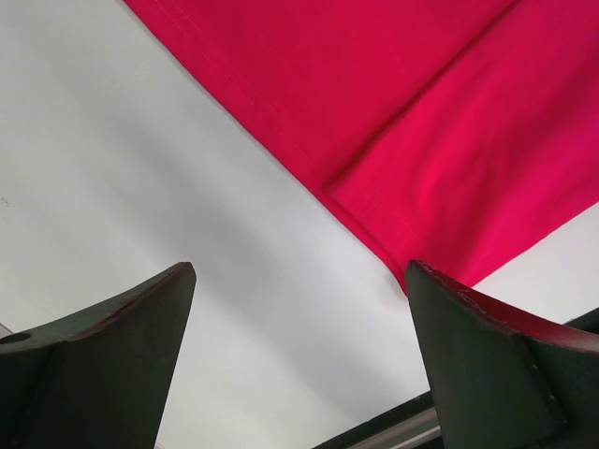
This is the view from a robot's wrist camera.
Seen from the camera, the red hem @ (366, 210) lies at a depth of 0.237 m.
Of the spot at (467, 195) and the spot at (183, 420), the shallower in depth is the spot at (467, 195).
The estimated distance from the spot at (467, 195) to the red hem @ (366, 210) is 0.064 m.
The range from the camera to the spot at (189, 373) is 0.311 m.
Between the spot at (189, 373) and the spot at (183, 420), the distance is 0.062 m.
